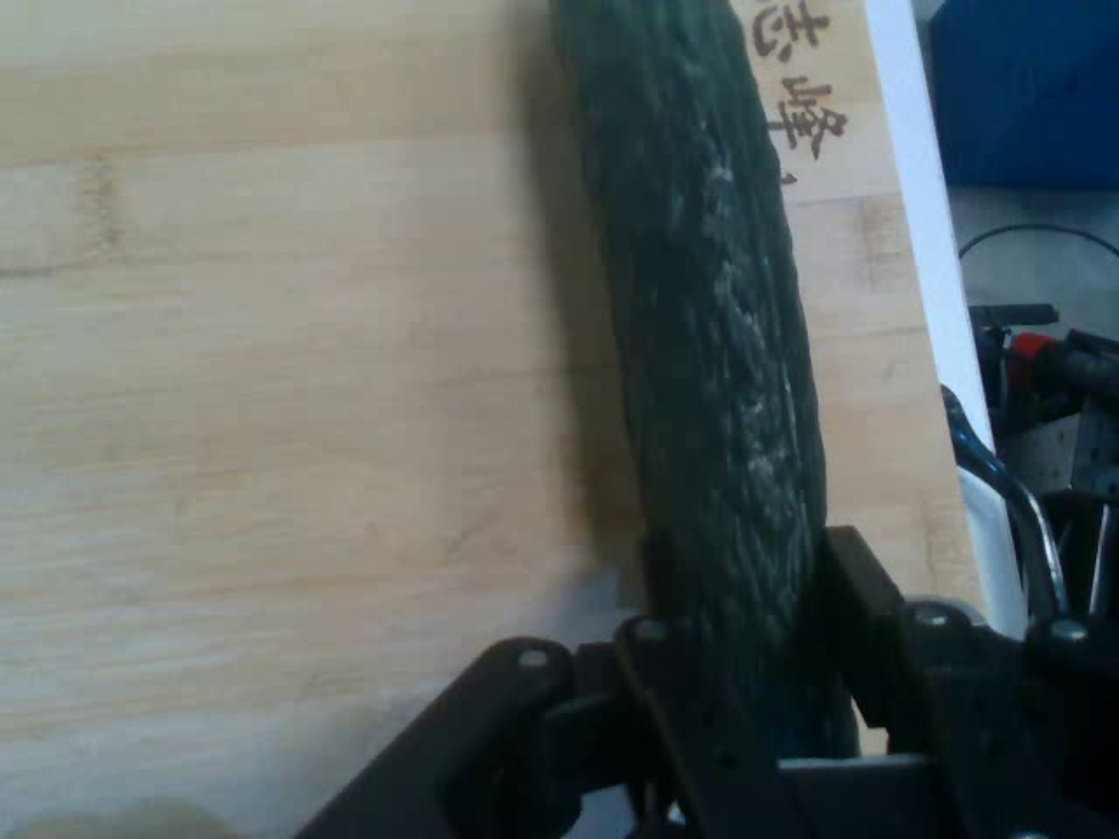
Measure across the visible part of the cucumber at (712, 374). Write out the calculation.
True size ≈ 3.7 cm
Edges: (622, 392), (808, 357)
Size in pixels = √((808 - 622)² + (392 - 357)²) = 189 px
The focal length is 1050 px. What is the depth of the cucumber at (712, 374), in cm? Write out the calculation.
Depth = focal length · true size / size in pixels = 1050 · 3.7 / 189 = 20.6 cm
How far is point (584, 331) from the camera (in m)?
0.237
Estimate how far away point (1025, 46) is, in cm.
78.5
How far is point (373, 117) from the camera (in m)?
0.241
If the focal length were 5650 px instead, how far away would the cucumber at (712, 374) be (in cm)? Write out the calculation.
Depth = focal length · true size / size in pixels = 5650 · 3.7 / 189 = 110.6 cm
